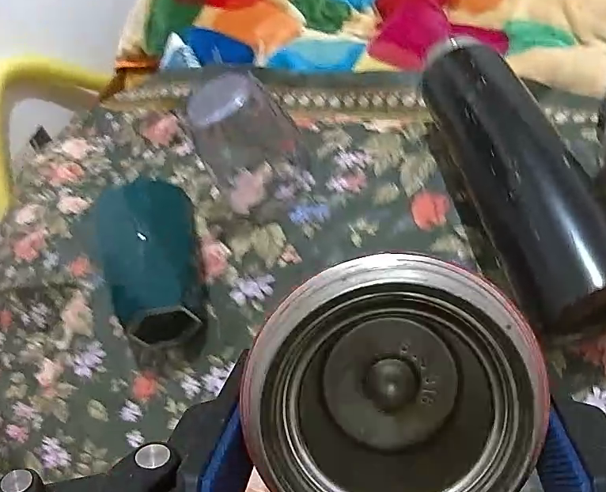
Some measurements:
Q: Is the surface at [410, 240] more distant from the camera than 64 cm? (yes/no)
A: no
Q: I want to know how far the surface at [410, 240] is from the surface at [438, 82].
A: about 9.8 cm
Q: How far off is the surface at [13, 75] from whoever took this picture?
A: about 111.9 cm
Q: For this image, determine the depth of the surface at [438, 82].
A: about 27.7 cm
